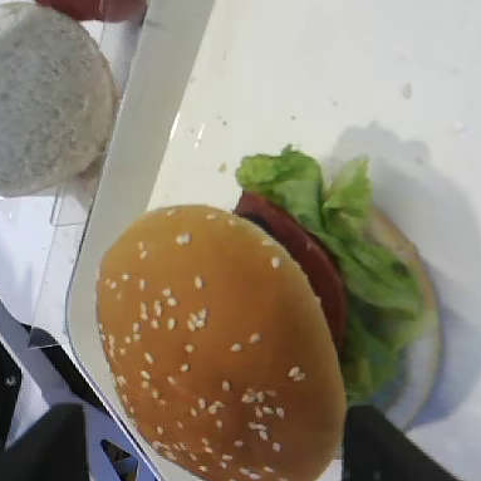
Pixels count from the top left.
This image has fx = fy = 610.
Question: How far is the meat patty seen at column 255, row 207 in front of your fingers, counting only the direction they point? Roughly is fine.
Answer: 0.08 m

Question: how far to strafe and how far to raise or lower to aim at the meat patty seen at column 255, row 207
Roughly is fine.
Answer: right by 0.01 m; up by 0.03 m

